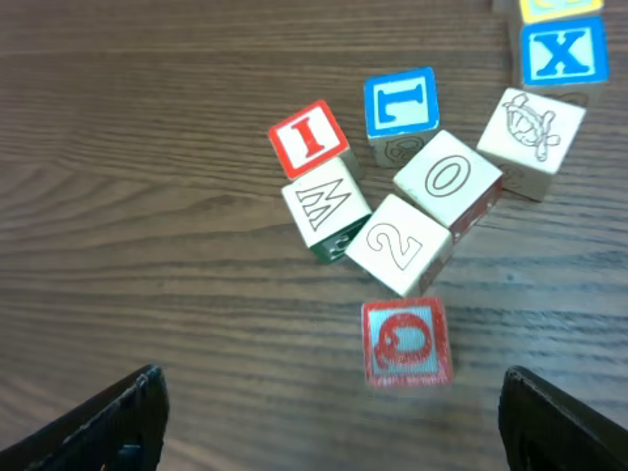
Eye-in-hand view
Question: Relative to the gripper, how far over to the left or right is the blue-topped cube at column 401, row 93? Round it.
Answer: right 0.03 m

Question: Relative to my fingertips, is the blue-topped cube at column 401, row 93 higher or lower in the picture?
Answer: higher

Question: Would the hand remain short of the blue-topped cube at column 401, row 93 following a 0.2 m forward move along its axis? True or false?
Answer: false

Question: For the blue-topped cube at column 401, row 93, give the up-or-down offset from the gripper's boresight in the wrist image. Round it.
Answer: up 0.05 m

